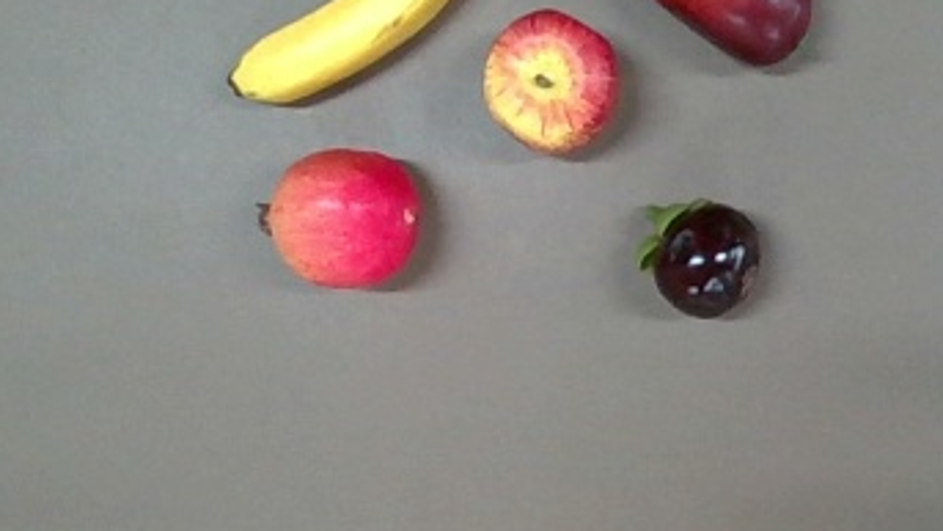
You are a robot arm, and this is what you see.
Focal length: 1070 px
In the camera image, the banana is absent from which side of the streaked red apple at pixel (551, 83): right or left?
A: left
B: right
B

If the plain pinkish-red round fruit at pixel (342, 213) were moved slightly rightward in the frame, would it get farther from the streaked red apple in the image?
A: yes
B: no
B

